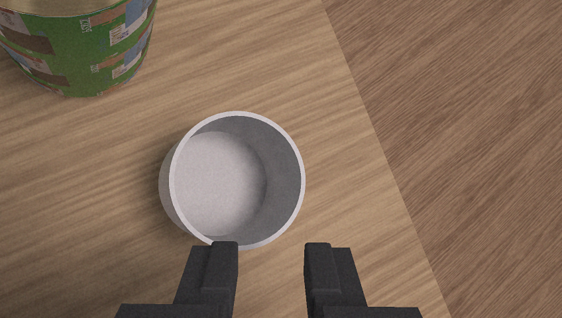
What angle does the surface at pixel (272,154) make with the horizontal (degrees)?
90 degrees

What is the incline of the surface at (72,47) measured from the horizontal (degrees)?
90 degrees

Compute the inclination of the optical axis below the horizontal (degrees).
71 degrees

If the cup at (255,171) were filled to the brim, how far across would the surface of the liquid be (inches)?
2.1 inches

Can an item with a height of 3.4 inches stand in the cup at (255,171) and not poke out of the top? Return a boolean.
false

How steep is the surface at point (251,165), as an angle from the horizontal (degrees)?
0 degrees

